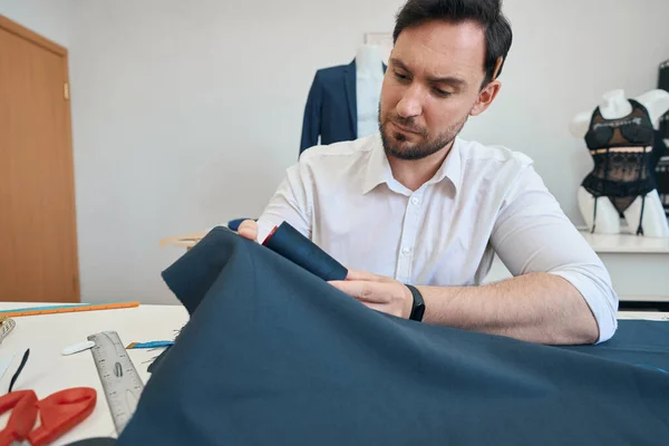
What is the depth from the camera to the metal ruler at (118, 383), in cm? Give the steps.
Opposite edges: (90, 334), (120, 432)
Real span across the view ≈ 15.7 cm
Apparent span = √((120 − 90)² + (432 − 334)²) = 102 px
Focal length ≈ 440 px
Depth = focal length × real span ÷ apparent span = 440 × 15.7 ÷ 102 = 67.7 cm
